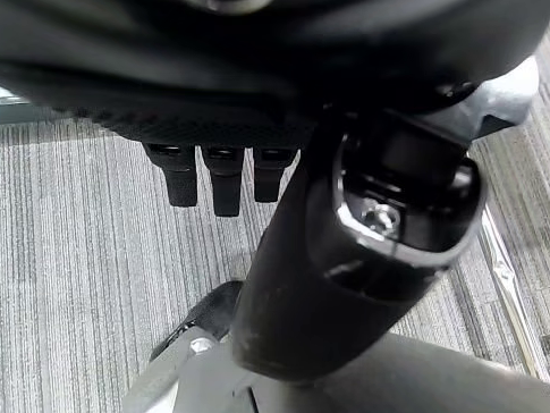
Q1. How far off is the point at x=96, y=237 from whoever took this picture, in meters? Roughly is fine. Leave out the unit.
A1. 0.54

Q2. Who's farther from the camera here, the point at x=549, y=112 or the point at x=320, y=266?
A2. point at x=549, y=112

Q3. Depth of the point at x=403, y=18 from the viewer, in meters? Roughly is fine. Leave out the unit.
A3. 0.05

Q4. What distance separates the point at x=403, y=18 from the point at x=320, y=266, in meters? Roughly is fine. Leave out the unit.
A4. 0.04

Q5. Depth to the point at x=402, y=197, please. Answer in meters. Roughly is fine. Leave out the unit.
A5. 0.06

